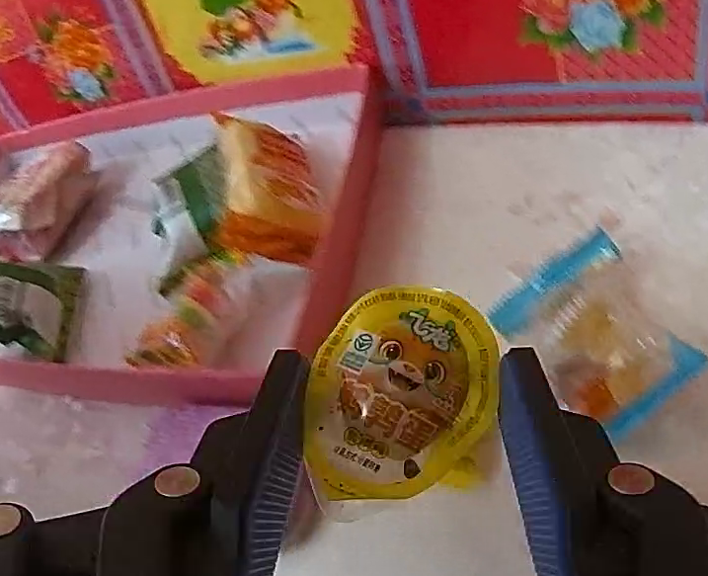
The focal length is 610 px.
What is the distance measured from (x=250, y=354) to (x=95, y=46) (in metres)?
0.215

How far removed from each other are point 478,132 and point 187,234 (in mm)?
142

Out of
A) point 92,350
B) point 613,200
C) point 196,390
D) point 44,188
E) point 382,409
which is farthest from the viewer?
point 44,188

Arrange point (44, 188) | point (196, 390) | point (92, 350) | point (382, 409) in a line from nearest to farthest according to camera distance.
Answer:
point (382, 409)
point (196, 390)
point (92, 350)
point (44, 188)

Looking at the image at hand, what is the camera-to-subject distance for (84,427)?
0.226 meters

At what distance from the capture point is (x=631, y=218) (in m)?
0.216

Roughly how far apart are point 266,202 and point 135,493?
0.159 metres

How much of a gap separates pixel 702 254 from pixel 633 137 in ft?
0.237

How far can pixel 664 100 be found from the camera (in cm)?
24.4

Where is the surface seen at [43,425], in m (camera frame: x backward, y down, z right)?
(-0.232, 0.062, -0.133)

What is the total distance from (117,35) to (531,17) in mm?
223

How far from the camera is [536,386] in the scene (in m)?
0.101

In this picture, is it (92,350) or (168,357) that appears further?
(92,350)

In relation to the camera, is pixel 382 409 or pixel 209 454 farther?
pixel 382 409

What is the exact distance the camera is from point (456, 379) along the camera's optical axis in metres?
0.119

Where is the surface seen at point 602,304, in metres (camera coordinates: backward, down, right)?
(-0.173, 0.006, 0.075)

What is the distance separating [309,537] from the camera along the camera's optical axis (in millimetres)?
175

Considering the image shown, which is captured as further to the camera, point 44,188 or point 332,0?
point 44,188

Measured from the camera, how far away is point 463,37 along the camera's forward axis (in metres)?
0.251

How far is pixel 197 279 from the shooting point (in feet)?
0.736

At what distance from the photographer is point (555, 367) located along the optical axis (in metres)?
0.181

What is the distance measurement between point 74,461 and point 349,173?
6.26 inches

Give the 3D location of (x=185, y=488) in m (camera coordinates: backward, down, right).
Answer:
(-0.080, 0.029, -0.024)
